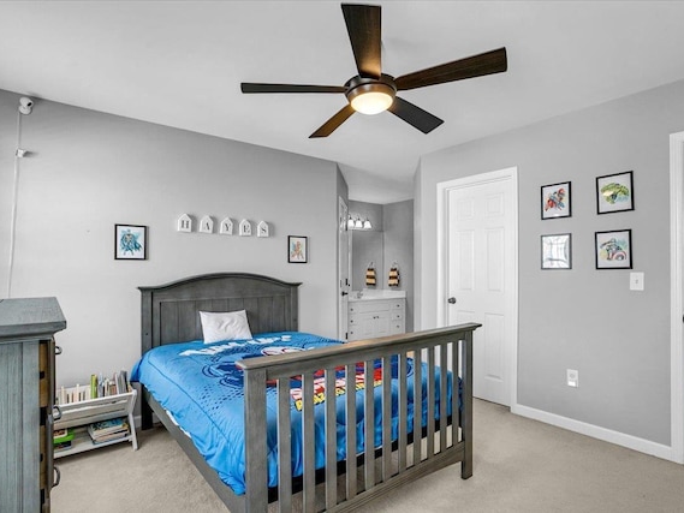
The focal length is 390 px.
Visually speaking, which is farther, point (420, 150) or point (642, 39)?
point (420, 150)

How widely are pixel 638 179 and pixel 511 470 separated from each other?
2.18m

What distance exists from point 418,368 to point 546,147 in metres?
2.34

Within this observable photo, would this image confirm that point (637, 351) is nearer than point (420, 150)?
Yes

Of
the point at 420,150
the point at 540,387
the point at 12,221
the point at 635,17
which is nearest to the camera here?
the point at 635,17

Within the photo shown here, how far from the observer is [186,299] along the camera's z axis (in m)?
3.37

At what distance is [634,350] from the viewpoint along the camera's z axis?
9.22ft

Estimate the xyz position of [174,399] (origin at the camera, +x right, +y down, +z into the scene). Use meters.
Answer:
(-0.98, 0.83, 2.22)

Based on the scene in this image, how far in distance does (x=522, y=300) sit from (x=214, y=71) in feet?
9.93

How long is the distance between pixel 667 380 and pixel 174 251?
12.7 feet

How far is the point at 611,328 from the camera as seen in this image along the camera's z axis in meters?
2.92

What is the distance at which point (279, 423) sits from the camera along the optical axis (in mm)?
1533

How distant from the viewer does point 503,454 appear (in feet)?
8.71

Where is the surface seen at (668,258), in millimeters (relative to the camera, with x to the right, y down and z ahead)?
(2196, 16, 2658)

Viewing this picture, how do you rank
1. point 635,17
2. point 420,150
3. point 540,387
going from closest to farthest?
point 635,17
point 540,387
point 420,150

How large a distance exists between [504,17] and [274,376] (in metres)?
2.02

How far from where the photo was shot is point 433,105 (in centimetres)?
295

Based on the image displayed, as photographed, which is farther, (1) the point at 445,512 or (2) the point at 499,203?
(2) the point at 499,203

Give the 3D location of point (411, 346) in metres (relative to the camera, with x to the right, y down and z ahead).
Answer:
(0.37, 0.48, 2.07)

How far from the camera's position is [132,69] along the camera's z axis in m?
2.40

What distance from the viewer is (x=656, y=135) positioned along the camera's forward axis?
2724mm

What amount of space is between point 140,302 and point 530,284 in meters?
3.33

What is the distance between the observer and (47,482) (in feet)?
3.80
